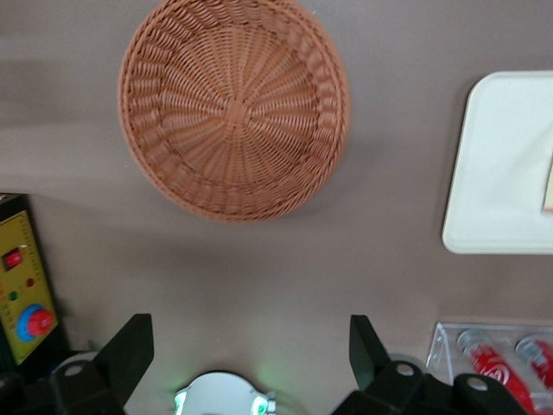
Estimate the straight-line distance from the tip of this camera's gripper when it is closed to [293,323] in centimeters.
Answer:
47.8

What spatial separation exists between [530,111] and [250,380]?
66.5 centimetres

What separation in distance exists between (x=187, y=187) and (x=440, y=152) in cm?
36.8

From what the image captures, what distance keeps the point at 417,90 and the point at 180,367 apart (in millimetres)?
654

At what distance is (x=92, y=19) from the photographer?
0.436 meters

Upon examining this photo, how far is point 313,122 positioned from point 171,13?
21.6 centimetres

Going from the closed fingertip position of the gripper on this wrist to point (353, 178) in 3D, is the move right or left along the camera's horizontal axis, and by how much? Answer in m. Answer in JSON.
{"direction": "right", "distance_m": 0.124}

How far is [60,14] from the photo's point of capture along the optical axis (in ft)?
1.428

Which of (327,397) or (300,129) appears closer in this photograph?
(300,129)

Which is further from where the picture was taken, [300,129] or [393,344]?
[393,344]

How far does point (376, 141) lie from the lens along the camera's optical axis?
1.573 feet

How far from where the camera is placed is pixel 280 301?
59.7 cm

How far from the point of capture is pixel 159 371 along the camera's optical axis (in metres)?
0.679

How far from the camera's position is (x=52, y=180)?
52.5 cm

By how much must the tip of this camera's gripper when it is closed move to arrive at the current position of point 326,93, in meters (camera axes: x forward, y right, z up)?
(0.262, 0.072, 0.203)

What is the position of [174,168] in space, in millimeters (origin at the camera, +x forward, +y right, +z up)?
(483, -151, 63)

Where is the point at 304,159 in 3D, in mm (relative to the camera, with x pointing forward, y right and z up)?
(475, 36, 74)

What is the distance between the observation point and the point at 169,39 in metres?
0.416

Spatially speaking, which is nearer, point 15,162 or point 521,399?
point 521,399

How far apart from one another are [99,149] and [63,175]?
79 mm

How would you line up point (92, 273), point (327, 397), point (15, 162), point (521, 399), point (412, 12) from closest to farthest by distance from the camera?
1. point (412, 12)
2. point (521, 399)
3. point (15, 162)
4. point (92, 273)
5. point (327, 397)

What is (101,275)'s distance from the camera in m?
0.593

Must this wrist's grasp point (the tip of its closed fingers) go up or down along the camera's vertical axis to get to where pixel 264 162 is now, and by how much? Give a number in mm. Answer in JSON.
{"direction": "up", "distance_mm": 124}

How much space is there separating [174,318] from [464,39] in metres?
0.633

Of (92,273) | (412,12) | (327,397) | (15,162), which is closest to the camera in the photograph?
(412,12)

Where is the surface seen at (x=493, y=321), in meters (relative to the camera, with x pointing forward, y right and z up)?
(0.592, 0.382, -0.194)

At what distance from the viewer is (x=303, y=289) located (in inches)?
23.02
